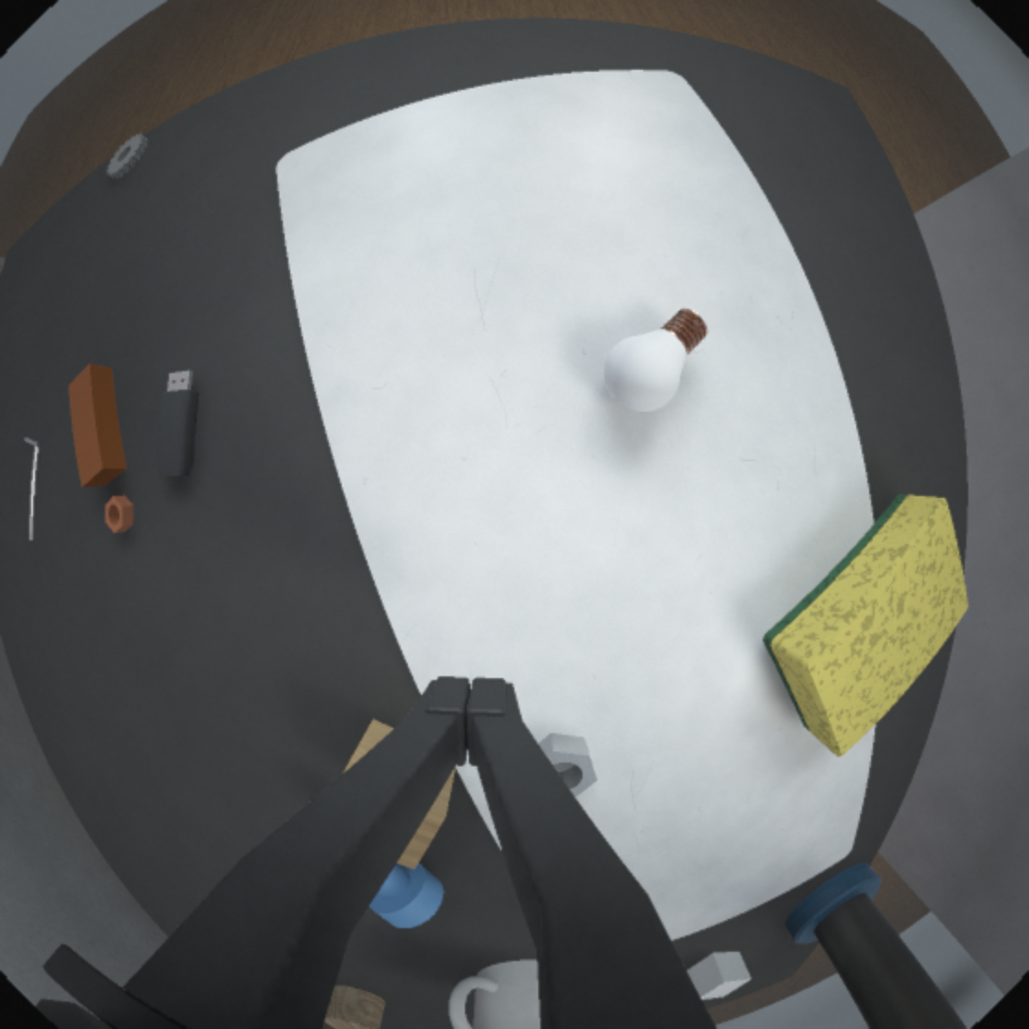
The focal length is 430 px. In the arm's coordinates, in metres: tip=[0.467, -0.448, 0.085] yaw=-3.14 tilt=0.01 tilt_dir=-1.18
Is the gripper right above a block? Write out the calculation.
Block: at (96, 427)
Going straight down, the gripper lands at: (484, 633)
Error right in the picture: about -0.195 m
Error up in the picture: about 0.087 m
Picture right, in the arm's axes = (cos(yaw), sin(yaw)) = (cos(-3.14), sin(-3.14)) = (-1.000, -0.002)
Picture up, in the arm's axes = (-sin(yaw), cos(yaw)) = (0.002, -1.000)
Move = error right * picture right + error up * picture up = -0.195 * (-1.000, -0.002) + 0.087 * (0.002, -1.000) = (0.195, -0.087) m
Goal = tip + move = (0.467, -0.448) + (0.195, -0.087) = (0.662, -0.535) m
Distance to move = sqrt(0.195^2 + (-0.087)^2) = 0.214 m
Lined up (within 0.02 m)? 0.214 >= 0.02, so no
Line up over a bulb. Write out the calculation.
Bulb: at (653, 362)
Going straight down, the gripper lands at: (484, 633)
Error right in the picture: about 0.054 m
Error up in the picture: about 0.095 m
Picture right, in the arm's axes = (cos(yaw), sin(yaw)) = (cos(-3.14), sin(-3.14)) = (-1.000, -0.002)
Picture up, in the arm's axes = (-sin(yaw), cos(yaw)) = (0.002, -1.000)
Move = error right * picture right + error up * picture up = 0.054 * (-1.000, -0.002) + 0.095 * (0.002, -1.000) = (-0.054, -0.095) m
Goal = tip + move = (0.467, -0.448) + (-0.054, -0.095) = (0.413, -0.543) m
Distance to move = sqrt((-0.054)^2 + (-0.095)^2) = 0.109 m
Already lined up (within 0.02 m)? 0.109 >= 0.02, so no
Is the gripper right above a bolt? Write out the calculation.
Bolt: at (408, 897)
Going straight down, the gripper lands at: (484, 633)
Error right in the picture: about -0.038 m
Error up in the picture: about -0.139 m
Picture right, in the arm's axes = (cos(yaw), sin(yaw)) = (cos(-3.14), sin(-3.14)) = (-1.000, -0.002)
Picture up, in the arm's axes = (-sin(yaw), cos(yaw)) = (0.002, -1.000)
Move = error right * picture right + error up * picture up = -0.038 * (-1.000, -0.002) + (-0.139) * (0.002, -1.000) = (0.038, 0.139) m
Goal = tip + move = (0.467, -0.448) + (0.038, 0.139) = (0.505, -0.309) m
Distance to move = sqrt(0.038^2 + 0.139^2) = 0.144 m
Lined up (within 0.02 m)? 0.144 >= 0.02, so no
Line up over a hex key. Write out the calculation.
Hex key: at (32, 484)
Going straight down, the gripper lands at: (484, 633)
Error right in the picture: about -0.309 m
Error up in the picture: about 0.062 m
Picture right, in the arm's axes = (cos(yaw), sin(yaw)) = (cos(-3.14), sin(-3.14)) = (-1.000, -0.002)
Picture up, in the arm's axes = (-sin(yaw), cos(yaw)) = (0.002, -1.000)
Move = error right * picture right + error up * picture up = -0.309 * (-1.000, -0.002) + 0.062 * (0.002, -1.000) = (0.309, -0.061) m
Goal = tip + move = (0.467, -0.448) + (0.309, -0.061) = (0.776, -0.509) m
Distance to move = sqrt(0.309^2 + (-0.061)^2) = 0.315 m
Already lined up (within 0.02 m)? 0.315 >= 0.02, so no
